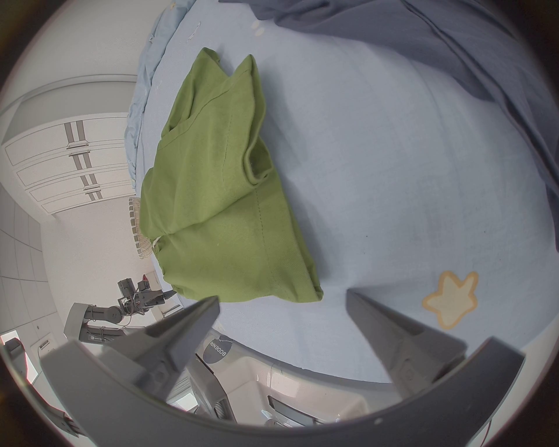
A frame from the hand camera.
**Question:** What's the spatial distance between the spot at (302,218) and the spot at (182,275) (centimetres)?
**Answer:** Just about 21.2 cm.

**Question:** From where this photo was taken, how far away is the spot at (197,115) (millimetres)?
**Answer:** The camera is 118 mm from the spot at (197,115).

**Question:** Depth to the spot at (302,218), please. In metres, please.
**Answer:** About 0.094 m.

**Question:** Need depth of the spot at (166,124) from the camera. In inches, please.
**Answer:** Close to 6.3 in.

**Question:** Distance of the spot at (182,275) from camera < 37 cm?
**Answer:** yes

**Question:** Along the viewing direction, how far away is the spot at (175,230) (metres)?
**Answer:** Depth: 0.193 m.

